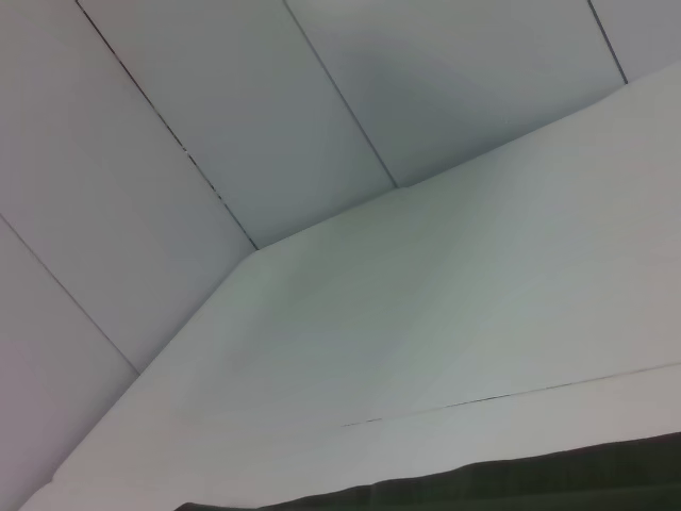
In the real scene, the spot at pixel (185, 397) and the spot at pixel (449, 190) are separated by 0.48 m, point to point.
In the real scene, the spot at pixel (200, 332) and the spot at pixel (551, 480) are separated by 0.79 m, point to point.
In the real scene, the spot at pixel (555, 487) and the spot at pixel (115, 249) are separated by 0.93 m, point to point.
